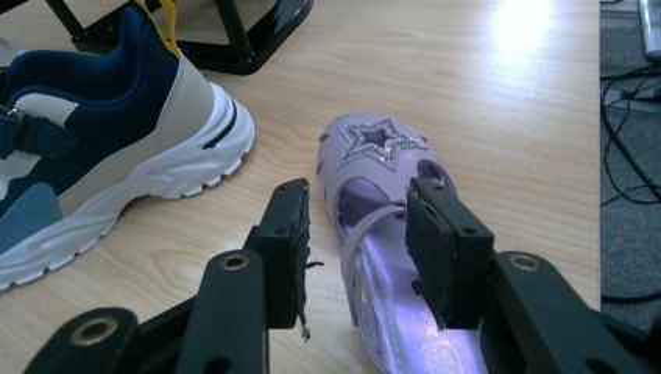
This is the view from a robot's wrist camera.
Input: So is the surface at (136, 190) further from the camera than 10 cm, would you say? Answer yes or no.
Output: Yes.
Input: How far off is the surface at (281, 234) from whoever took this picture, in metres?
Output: 0.074 m.
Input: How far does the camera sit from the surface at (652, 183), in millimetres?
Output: 875 mm.
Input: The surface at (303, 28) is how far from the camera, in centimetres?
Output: 36.5 cm.
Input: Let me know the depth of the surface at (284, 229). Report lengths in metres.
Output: 0.076 m.
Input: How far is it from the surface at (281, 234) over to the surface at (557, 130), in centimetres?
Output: 23.0 cm.
